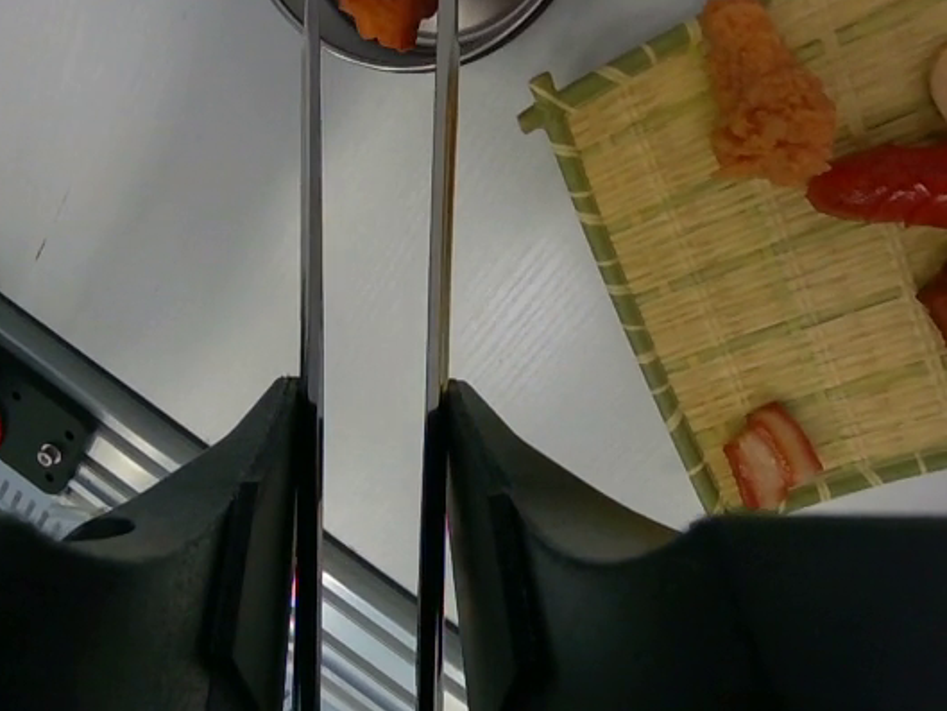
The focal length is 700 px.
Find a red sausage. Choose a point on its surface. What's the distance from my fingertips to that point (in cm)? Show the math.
Where the fingertips would meet: at (373, 391), depth ≈ 14.9 cm
Red sausage: at (885, 183), depth ≈ 24.5 cm
Forward = object depth - fingertip depth = 24.5 - 14.9 = 9.6 cm
Right of the fingertips ≈ 18.0 cm
Down from the fingertips ≈ -6.0 cm
Total distance = sqrt(forward^2 + right^2 + down^2) = sqrt(9.6^2 + 18.0^2 + (-6.0)^2) = 21.3 cm
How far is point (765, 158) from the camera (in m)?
0.24
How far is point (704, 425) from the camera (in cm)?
30.7
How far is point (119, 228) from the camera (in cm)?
36.8
